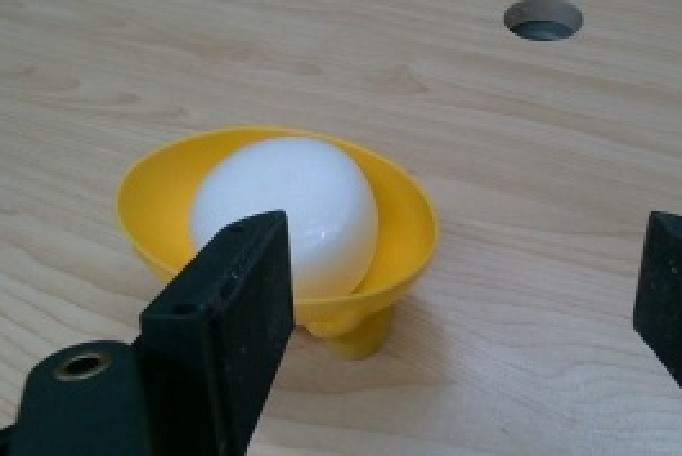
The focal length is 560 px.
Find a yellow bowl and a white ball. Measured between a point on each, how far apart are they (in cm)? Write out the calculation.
Yellow bowl: at (346, 320), depth ≈ 18.8 cm
White ball: at (292, 173), depth ≈ 19.9 cm
Offset in the image plane ≈ 5.4 cm
Depth offset = 19.9 - 18.8 = 1.1 cm
Straight-line distance = √(offset in the image plane² + depth offset²) = √(5.4² + 1.1²) = 5.5 cm
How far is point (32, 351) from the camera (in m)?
0.237
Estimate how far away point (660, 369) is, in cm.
21.3
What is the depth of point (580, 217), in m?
0.260
